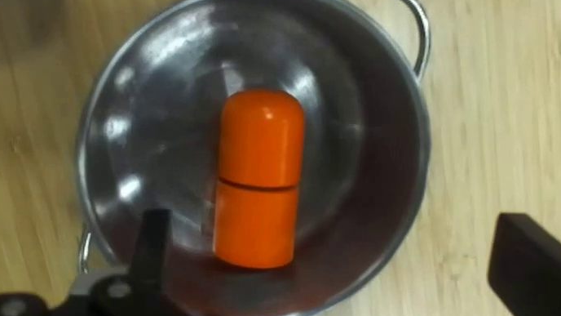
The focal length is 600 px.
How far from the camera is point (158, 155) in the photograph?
24.4 cm

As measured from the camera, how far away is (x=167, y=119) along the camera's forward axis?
0.24m

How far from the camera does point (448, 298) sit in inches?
11.61

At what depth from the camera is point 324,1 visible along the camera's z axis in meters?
0.20

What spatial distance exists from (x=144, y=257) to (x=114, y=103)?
112 mm

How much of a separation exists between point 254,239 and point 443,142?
0.331 feet

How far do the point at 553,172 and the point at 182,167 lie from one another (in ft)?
0.56

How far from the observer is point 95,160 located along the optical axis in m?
0.21

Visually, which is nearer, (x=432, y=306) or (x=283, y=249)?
(x=283, y=249)

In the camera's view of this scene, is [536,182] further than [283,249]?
Yes

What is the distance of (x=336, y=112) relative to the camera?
255mm

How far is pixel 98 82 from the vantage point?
0.18 m

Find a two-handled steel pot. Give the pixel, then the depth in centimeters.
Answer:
[377,149], 24.2 centimeters

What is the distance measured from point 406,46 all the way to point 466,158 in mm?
59

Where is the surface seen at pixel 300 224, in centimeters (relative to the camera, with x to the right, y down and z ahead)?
(0.8, 2.9, 25.7)

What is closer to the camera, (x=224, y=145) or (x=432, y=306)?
(x=224, y=145)

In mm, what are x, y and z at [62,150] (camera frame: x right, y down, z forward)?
(-91, -3, 242)

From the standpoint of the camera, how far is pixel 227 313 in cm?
21.6
